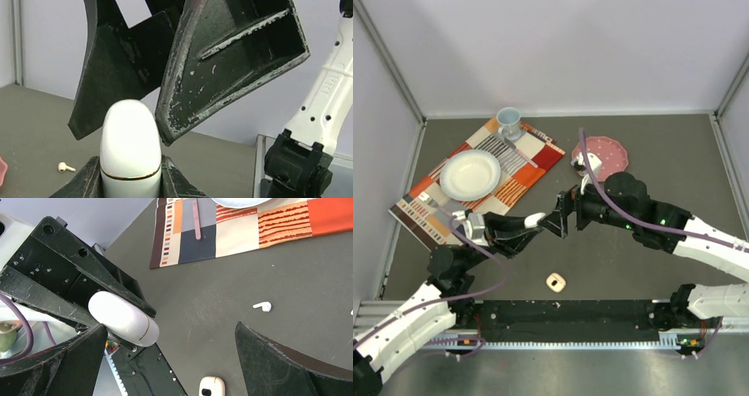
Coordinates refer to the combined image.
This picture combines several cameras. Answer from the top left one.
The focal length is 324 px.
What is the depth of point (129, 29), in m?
0.23
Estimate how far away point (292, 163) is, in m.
0.46
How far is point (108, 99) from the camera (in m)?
0.22
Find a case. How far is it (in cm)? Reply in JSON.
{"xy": [131, 164], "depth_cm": 10.9}
